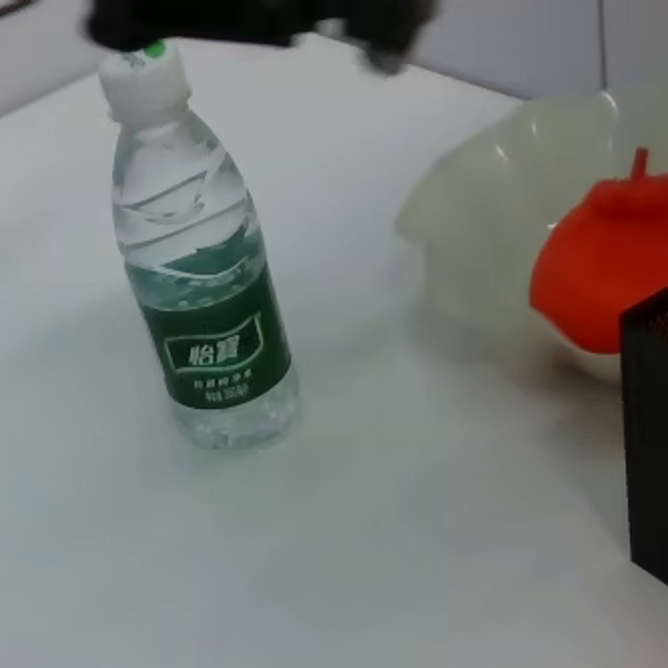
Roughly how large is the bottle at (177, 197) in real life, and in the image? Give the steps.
Physical size ≈ 17.7 cm
Opposite edges: (134, 52), (252, 446)
Size in the image = √((252 - 134)² + (446 - 52)²) = 411 px
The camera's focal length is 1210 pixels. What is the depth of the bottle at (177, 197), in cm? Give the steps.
Depth = focal length × physical size / size in the image = 1210 × 17.7 / 411 = 52.1 cm
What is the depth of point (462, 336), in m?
0.582
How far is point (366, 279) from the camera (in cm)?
63.8
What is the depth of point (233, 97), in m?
0.856
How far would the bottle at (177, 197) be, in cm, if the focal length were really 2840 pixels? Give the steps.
Depth = focal length × physical size / size in the image = 2840 × 17.7 / 411 = 122.3 cm
